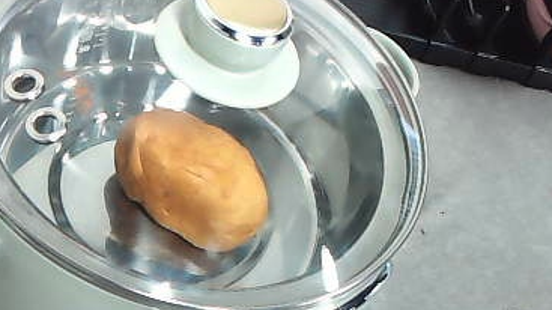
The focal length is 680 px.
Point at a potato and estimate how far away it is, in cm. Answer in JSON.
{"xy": [184, 167], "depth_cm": 35.6}
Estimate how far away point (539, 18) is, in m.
0.698
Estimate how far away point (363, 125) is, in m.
0.410
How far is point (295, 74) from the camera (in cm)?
32.7
